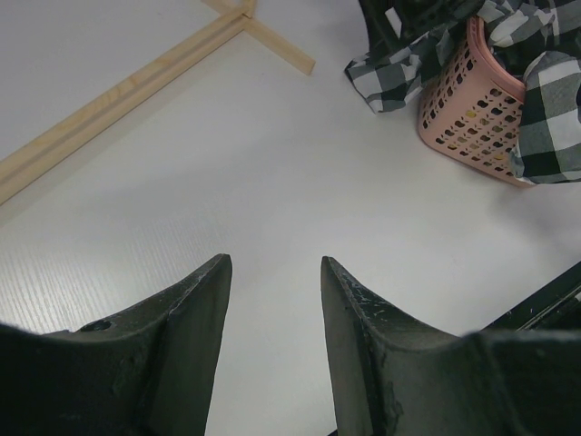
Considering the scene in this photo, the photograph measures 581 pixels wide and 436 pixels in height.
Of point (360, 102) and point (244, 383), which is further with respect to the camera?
point (360, 102)

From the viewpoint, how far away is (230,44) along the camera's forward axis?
0.554m

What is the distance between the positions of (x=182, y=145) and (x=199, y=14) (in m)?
0.258

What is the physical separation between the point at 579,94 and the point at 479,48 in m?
0.122

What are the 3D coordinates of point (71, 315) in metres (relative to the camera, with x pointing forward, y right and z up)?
(0.342, -0.212, -0.093)

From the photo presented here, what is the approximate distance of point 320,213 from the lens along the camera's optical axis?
47.2 cm

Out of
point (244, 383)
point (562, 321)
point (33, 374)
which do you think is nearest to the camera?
point (33, 374)

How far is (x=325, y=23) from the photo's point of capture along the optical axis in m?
0.646

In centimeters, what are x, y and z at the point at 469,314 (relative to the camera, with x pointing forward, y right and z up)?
(47.2, 24.1, -12.6)

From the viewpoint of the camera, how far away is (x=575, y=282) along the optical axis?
550 mm

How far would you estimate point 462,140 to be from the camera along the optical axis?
540mm

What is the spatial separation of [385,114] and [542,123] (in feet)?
0.749

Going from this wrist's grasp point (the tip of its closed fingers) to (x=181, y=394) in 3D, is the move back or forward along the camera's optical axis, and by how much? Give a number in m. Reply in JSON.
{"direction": "back", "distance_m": 0.067}

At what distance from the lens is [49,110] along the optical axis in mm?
423

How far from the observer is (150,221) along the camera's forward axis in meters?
0.403

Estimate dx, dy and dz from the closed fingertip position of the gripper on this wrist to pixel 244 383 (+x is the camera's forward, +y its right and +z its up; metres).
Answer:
(0.211, -0.047, -0.148)

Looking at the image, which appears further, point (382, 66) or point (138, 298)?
point (382, 66)

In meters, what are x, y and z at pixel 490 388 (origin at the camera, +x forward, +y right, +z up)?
(0.036, 0.020, -0.017)

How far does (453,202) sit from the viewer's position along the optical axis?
1.805 ft

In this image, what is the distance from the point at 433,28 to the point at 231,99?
0.286m

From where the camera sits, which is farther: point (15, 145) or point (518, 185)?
point (518, 185)

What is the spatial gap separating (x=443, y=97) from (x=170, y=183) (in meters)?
0.408

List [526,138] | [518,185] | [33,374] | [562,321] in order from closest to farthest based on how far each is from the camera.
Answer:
[33,374], [526,138], [562,321], [518,185]

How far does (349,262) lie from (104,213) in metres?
0.295

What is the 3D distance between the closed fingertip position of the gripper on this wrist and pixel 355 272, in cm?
31.6

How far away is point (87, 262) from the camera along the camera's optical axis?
0.366 meters

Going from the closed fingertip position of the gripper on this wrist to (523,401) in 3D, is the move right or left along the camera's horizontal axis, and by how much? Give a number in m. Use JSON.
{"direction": "right", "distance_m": 0.020}
